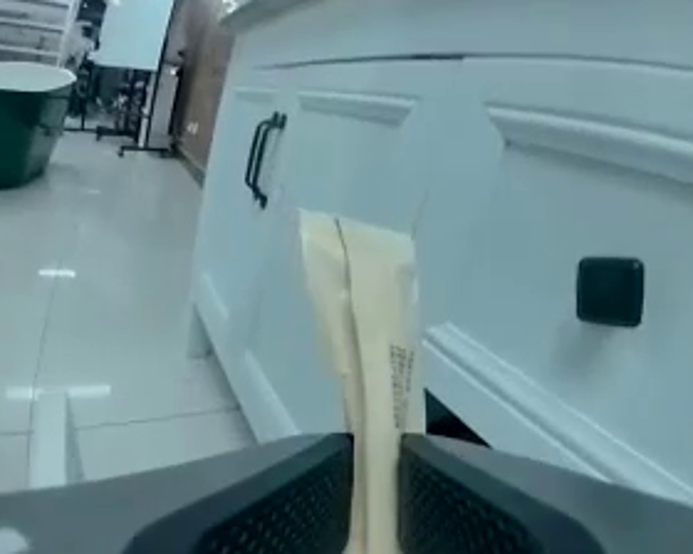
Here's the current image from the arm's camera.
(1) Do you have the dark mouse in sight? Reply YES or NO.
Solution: NO
(2) Check whether the camera can see a flat tan packet. Reply YES or NO.
Solution: YES
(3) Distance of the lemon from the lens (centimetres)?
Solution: not found
